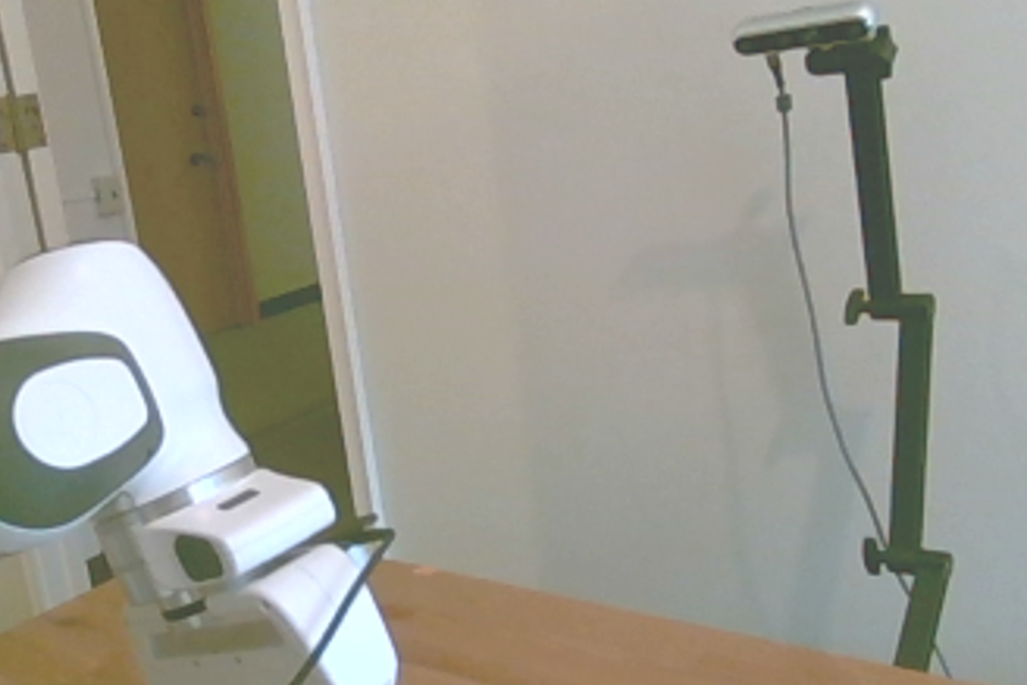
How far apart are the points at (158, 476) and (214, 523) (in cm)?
4.0
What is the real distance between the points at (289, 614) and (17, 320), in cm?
18.2
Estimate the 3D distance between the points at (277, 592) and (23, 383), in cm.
14.4
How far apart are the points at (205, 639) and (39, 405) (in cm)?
17.7
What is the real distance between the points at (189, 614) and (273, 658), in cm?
5.3
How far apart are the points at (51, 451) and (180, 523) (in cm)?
8.5
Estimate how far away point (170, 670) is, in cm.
68.2
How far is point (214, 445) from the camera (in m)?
0.61
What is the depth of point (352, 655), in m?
0.56
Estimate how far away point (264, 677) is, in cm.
60.7
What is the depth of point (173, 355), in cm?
60.7
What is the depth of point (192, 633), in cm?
65.2
